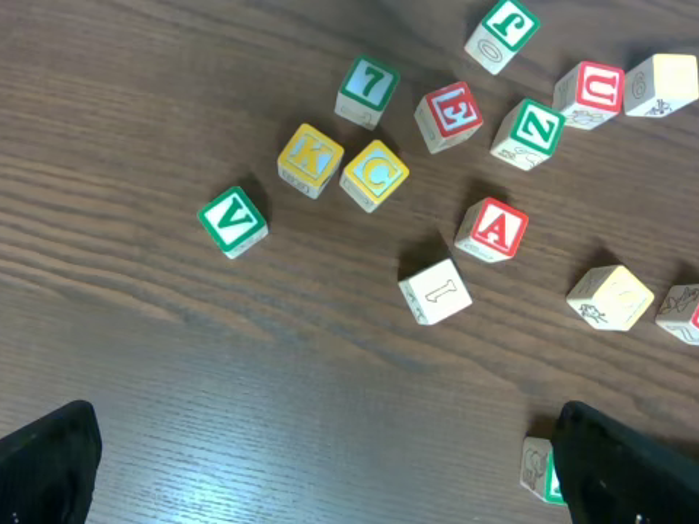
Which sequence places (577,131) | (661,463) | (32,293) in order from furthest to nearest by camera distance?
(577,131), (32,293), (661,463)

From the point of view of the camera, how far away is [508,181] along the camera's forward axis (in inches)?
12.89

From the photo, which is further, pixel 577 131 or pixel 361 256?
pixel 577 131

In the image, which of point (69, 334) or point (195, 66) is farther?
point (195, 66)

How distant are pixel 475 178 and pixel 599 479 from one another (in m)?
0.27

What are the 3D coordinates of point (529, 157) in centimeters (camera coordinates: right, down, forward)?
(11.5, -6.7, 31.1)

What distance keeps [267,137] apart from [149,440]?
8.06 inches

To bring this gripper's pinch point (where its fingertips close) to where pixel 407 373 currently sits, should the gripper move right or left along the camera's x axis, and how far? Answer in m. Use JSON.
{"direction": "right", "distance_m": 0.043}

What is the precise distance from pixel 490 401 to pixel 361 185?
0.16m

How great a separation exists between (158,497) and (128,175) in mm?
201

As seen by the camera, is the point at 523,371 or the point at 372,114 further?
the point at 523,371

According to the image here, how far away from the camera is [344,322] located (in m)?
0.30

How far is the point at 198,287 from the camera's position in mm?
294

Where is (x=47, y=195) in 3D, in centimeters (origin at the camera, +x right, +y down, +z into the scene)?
(-19.2, -4.2, 28.8)

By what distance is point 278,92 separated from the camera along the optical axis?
1.031ft

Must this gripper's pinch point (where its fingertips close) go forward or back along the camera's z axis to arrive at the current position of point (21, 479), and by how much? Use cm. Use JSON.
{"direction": "back", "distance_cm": 2.4}

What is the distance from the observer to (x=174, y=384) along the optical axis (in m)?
0.28

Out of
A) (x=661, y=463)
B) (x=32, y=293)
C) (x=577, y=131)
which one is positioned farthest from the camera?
(x=577, y=131)

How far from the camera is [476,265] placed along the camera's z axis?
1.044 feet

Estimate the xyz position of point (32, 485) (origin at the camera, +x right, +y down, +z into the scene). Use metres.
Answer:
(-0.052, 0.037, 0.074)

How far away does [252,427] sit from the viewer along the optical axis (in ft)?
0.95

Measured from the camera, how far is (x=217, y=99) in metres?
0.31

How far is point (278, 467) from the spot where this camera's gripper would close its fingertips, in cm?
21.7

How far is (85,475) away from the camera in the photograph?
0.293 feet

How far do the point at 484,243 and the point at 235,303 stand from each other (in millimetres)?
157

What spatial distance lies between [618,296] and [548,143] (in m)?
0.10

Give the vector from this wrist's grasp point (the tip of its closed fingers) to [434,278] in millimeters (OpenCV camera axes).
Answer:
(56, -24, 187)
